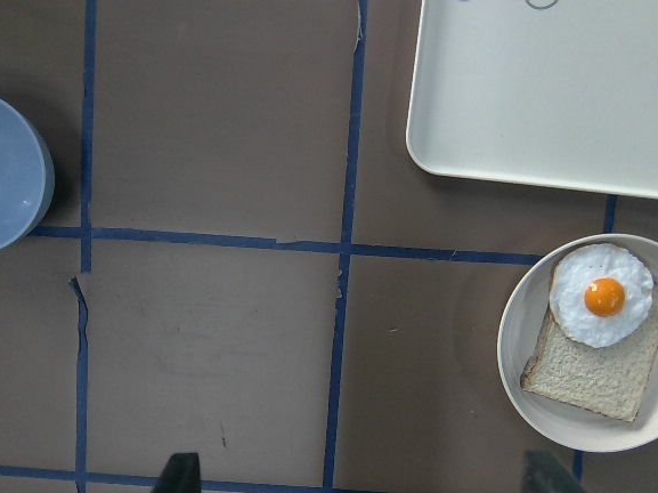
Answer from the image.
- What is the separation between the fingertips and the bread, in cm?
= 40.8
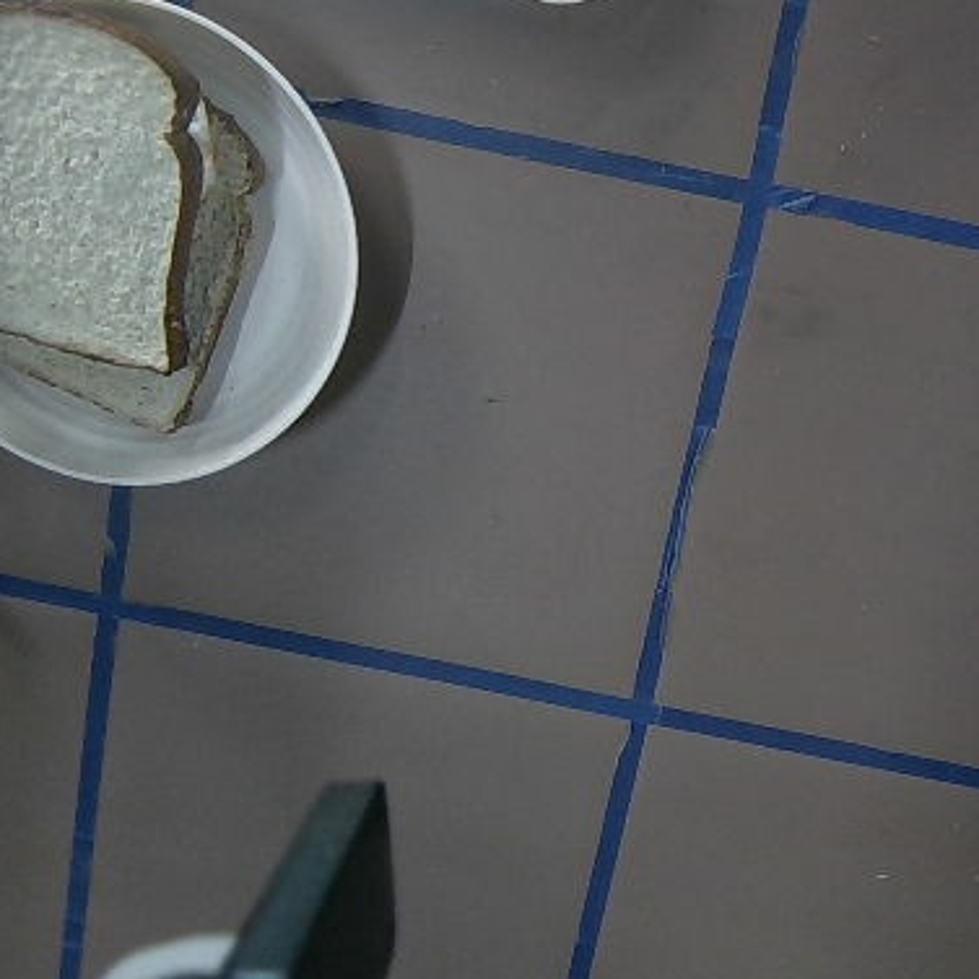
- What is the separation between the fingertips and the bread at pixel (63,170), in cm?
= 40.2
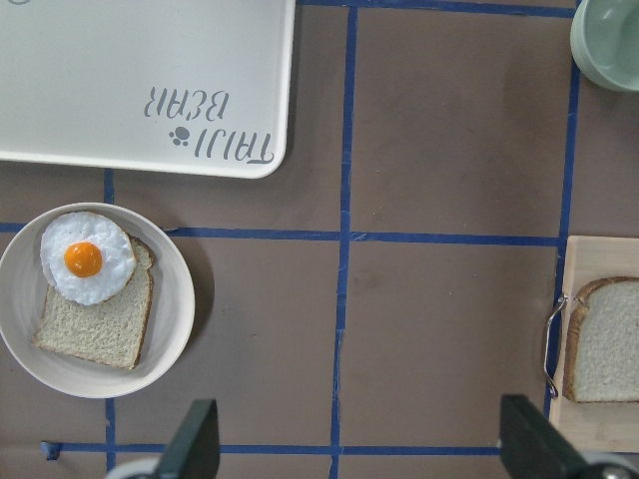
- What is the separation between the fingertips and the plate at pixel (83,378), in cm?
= 41.5
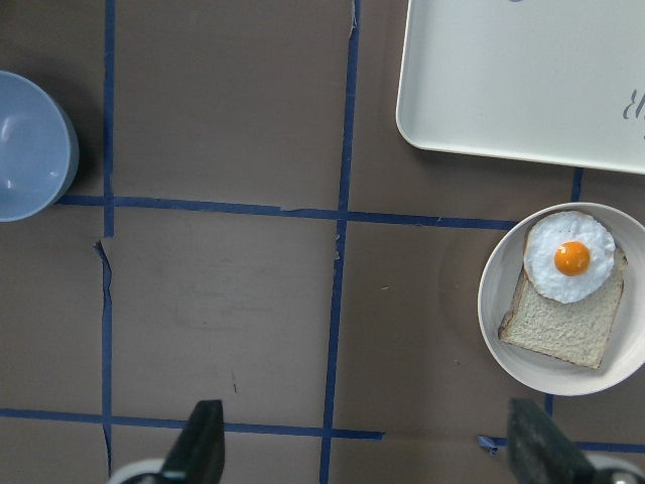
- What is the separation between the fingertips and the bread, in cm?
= 40.1
